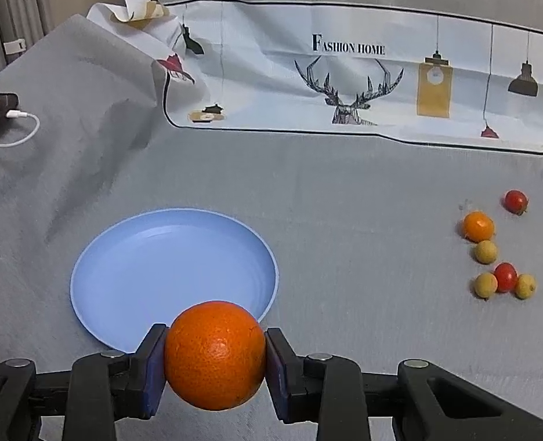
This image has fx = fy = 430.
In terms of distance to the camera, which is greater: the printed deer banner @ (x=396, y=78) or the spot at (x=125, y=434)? The printed deer banner @ (x=396, y=78).
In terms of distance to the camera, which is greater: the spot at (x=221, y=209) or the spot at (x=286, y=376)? The spot at (x=221, y=209).
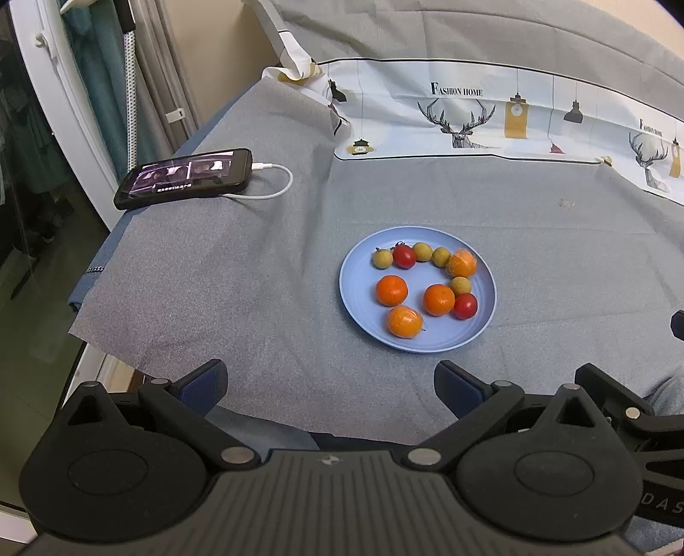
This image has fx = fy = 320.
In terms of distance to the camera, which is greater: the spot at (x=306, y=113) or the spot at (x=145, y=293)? The spot at (x=306, y=113).
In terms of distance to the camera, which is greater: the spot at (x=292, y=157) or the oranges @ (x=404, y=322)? The spot at (x=292, y=157).
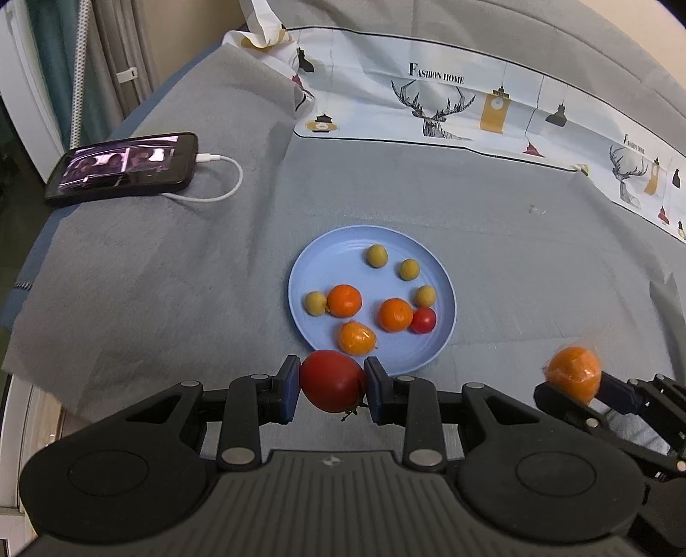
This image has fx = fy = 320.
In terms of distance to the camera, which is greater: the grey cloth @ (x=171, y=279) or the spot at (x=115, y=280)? The grey cloth @ (x=171, y=279).
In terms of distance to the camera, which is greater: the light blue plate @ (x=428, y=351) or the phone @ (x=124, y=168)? The light blue plate.
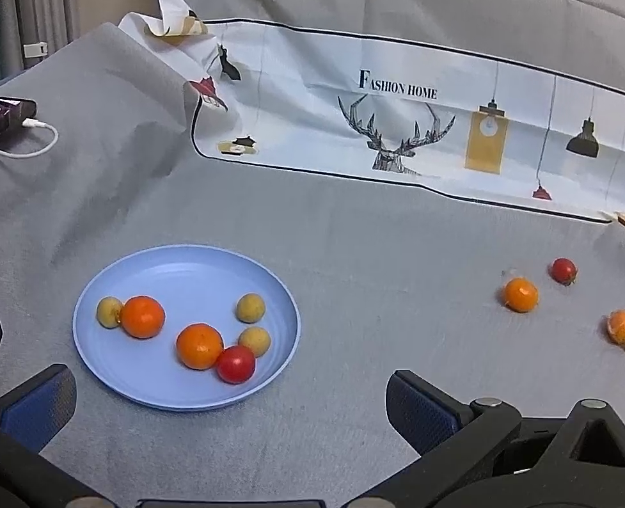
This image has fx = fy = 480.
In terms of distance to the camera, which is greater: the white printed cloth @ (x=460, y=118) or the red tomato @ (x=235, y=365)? The white printed cloth.
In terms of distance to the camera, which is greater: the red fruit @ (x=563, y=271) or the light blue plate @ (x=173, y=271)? The red fruit.
